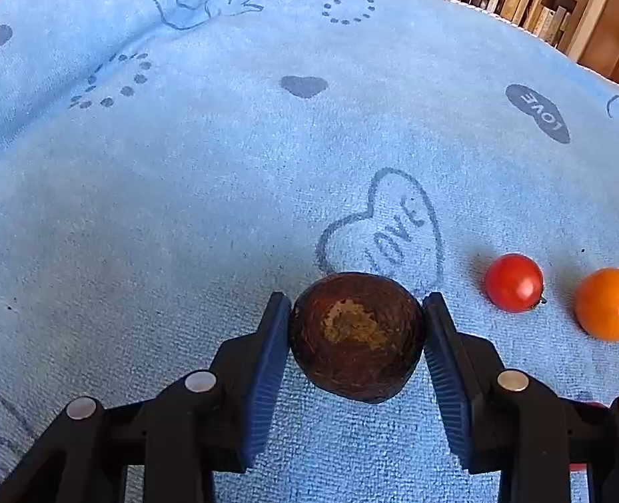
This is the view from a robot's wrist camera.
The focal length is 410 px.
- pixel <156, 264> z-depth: 152 millimetres
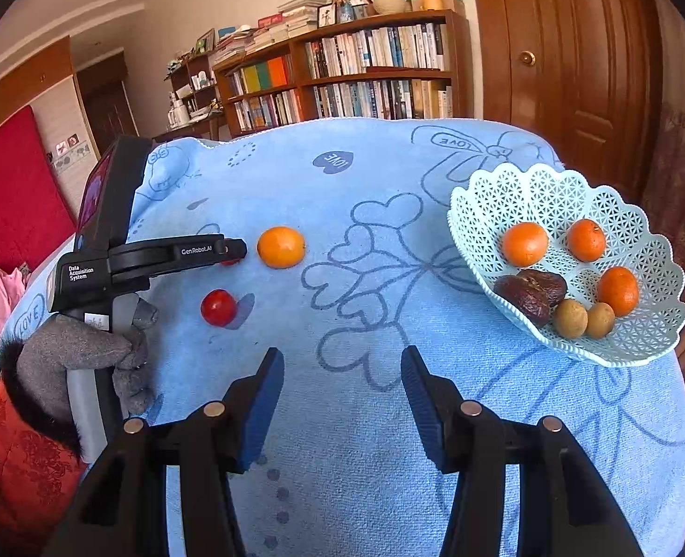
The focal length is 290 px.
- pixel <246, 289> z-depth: 238 millimetres
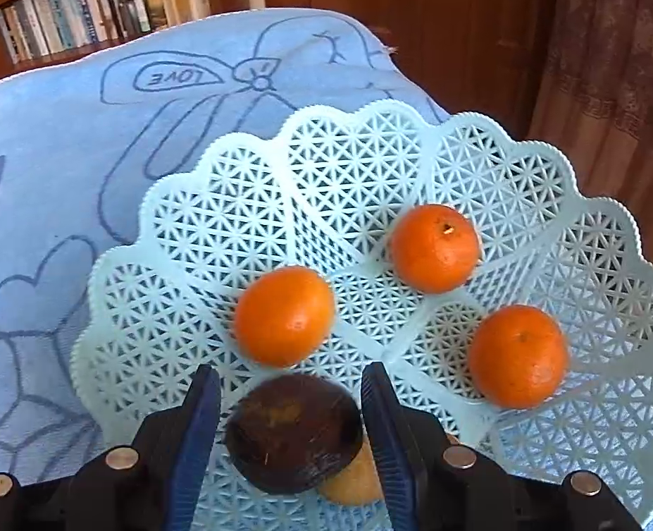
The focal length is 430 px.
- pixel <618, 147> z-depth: 754 millimetres
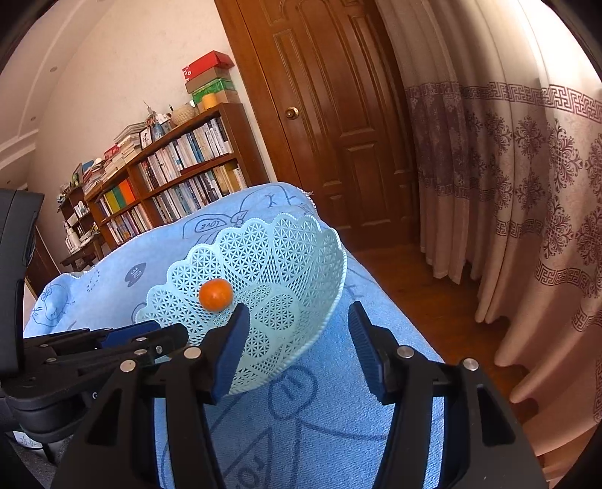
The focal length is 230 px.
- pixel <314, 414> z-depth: 125 millimetres
